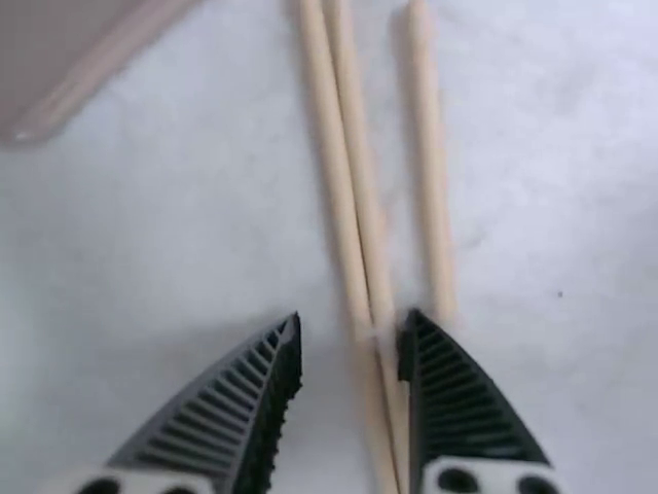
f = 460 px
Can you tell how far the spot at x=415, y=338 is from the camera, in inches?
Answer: The camera is 4.6 in from the spot at x=415, y=338.
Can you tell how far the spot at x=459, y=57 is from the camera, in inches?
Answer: The camera is 4.8 in from the spot at x=459, y=57.
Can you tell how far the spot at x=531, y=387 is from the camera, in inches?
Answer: The camera is 5.5 in from the spot at x=531, y=387.
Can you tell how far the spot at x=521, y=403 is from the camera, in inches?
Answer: The camera is 5.5 in from the spot at x=521, y=403.
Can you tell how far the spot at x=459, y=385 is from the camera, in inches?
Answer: The camera is 3.9 in from the spot at x=459, y=385.
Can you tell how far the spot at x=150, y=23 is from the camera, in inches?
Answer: The camera is 4.7 in from the spot at x=150, y=23.
